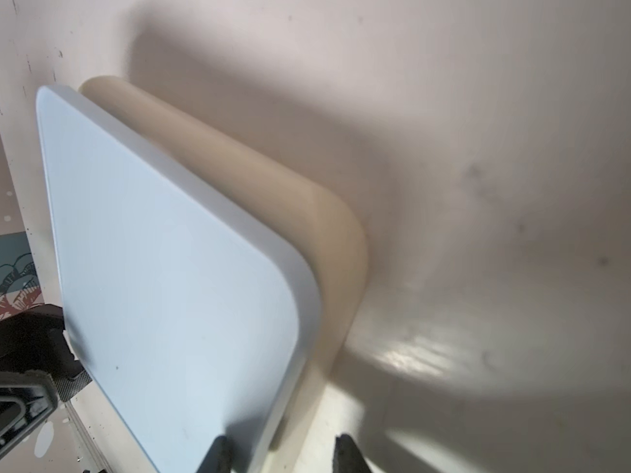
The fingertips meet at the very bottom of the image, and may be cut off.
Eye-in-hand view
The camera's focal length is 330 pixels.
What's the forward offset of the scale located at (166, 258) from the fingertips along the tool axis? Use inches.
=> 0.6 inches.
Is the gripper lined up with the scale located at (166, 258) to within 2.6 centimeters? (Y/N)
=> N.
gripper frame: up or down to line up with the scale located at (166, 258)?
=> Up.
